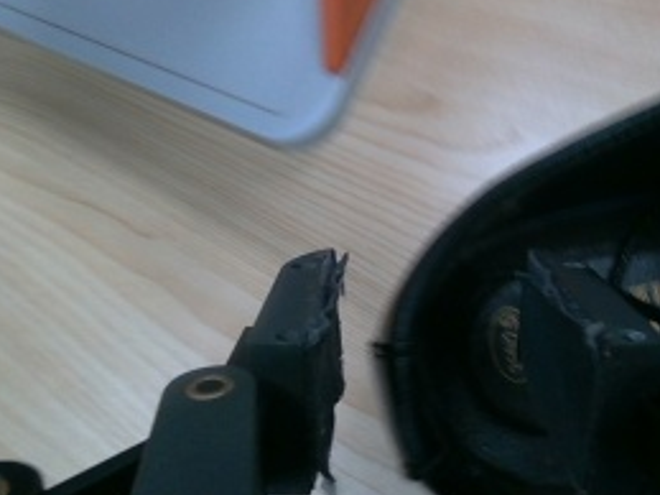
farther target (the surface at (80, 491), the surface at (82, 36)): the surface at (82, 36)
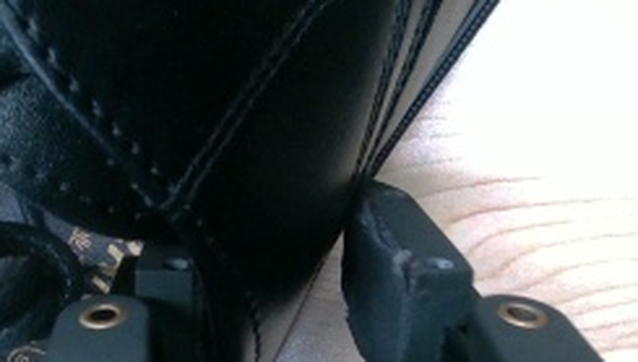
farther target (the surface at (212, 95), the surface at (592, 248)): the surface at (592, 248)
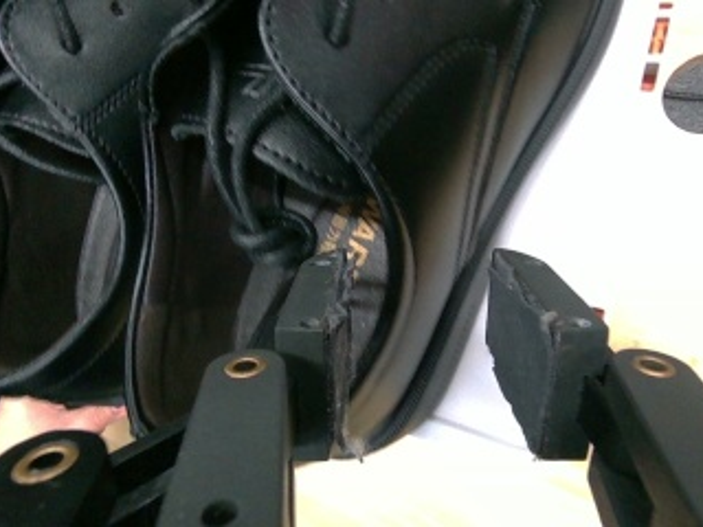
farther target (the surface at (666, 242), the surface at (247, 137)): the surface at (666, 242)
